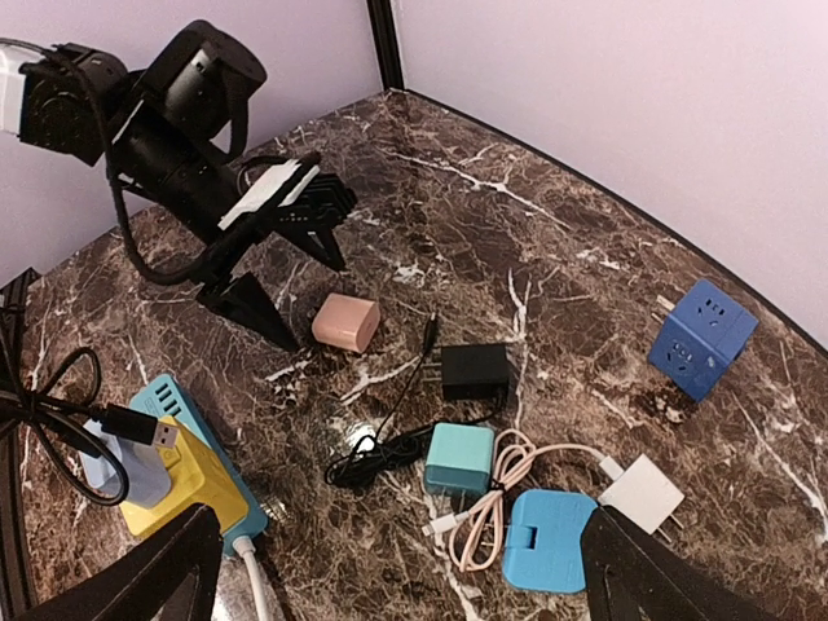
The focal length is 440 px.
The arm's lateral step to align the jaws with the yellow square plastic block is 111 mm to the left.
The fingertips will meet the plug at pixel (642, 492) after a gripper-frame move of 148 mm to the right, 113 mm down and 100 mm forward.
